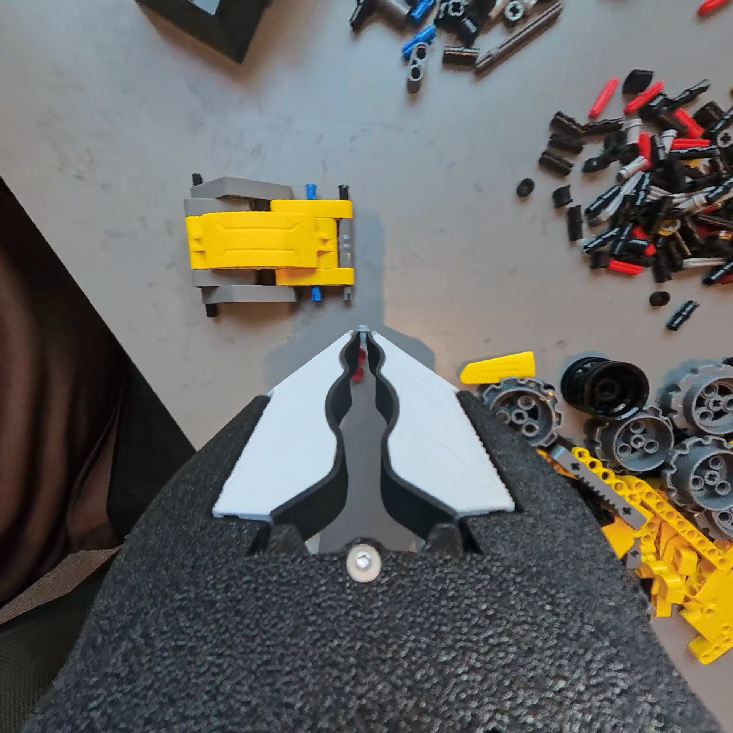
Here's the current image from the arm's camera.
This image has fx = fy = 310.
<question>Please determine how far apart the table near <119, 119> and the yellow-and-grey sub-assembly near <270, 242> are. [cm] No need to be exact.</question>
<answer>Best guess: 10 centimetres.</answer>
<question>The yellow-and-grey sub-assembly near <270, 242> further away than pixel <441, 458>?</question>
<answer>Yep</answer>
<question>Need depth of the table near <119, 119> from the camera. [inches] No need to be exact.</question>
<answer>Maybe 6 inches.</answer>
